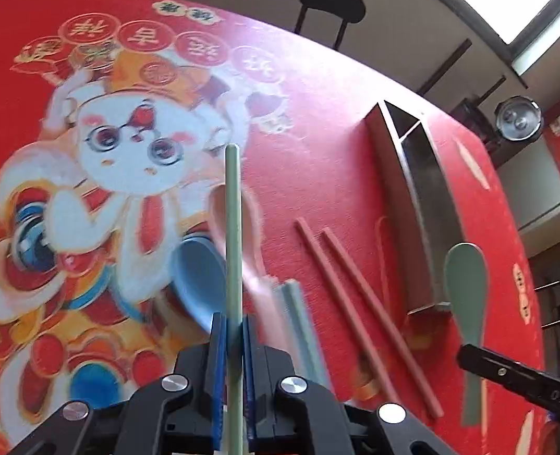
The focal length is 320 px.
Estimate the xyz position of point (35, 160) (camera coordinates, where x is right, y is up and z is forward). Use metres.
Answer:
(-0.184, 0.054, 0.190)

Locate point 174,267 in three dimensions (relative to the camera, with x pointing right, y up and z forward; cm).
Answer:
(-6.5, -2.5, 19.0)

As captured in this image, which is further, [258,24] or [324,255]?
[258,24]

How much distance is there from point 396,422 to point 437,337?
0.277m

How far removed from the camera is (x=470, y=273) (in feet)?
0.686

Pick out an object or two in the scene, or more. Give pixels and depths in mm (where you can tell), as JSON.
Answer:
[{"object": "pale green chopstick", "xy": [233, 226]}, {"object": "black stool", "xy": [331, 4], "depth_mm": 784}]

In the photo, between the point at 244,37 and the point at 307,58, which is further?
the point at 307,58

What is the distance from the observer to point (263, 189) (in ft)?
0.903

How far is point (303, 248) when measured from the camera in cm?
26.6

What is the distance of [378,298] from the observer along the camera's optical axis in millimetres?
281

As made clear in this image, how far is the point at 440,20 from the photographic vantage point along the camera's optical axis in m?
1.020

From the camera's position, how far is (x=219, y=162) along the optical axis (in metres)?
0.267

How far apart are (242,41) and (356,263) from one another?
1.051 ft

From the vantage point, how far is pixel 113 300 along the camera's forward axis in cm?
17.9

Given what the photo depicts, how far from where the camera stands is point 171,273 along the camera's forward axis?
0.674ft

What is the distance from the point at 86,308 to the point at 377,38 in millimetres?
1389

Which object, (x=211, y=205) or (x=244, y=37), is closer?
(x=211, y=205)

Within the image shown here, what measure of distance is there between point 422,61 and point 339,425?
155.4 cm
